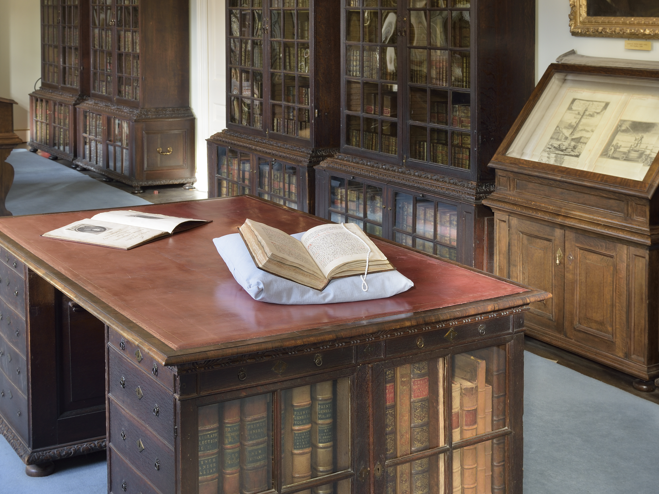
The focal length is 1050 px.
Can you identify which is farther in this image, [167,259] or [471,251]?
[471,251]

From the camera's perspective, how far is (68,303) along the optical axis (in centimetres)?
397

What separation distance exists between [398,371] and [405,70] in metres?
3.77

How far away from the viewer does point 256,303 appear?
9.99 ft

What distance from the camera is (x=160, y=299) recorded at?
3.07 meters

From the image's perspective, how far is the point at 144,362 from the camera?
2888 millimetres

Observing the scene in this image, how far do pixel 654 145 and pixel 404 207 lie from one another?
6.27ft

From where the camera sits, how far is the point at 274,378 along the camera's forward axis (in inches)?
110

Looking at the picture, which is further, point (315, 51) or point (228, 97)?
point (228, 97)

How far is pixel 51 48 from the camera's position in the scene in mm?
13121

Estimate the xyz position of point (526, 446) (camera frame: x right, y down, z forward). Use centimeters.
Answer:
(82, 83, 439)

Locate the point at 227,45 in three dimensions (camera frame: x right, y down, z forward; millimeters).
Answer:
(-855, -1680, 8731)

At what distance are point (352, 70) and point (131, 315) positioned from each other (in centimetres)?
441

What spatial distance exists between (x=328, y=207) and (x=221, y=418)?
462 centimetres

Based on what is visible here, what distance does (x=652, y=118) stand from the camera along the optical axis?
5.20m

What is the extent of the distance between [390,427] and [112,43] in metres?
8.95

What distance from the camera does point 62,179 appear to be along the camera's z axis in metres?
11.2

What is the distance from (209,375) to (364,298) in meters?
0.59

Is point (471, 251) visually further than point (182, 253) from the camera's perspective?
Yes

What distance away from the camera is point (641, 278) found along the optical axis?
16.2 feet

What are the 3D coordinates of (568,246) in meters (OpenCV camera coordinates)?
(1.21, 0.00, 5.33)

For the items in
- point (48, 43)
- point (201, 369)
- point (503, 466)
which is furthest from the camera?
point (48, 43)

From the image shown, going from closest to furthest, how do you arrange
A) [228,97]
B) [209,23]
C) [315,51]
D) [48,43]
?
1. [315,51]
2. [228,97]
3. [209,23]
4. [48,43]
